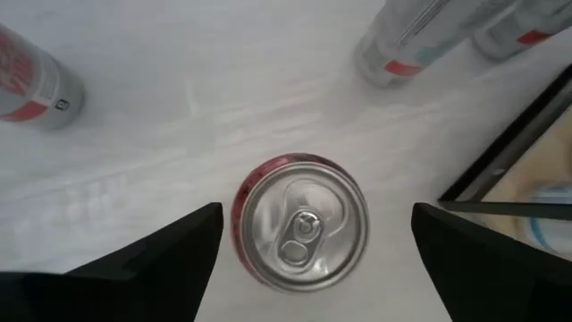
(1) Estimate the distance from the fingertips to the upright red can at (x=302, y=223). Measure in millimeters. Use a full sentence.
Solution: Right now, the upright red can at (x=302, y=223) is 9 mm from the gripper tips.
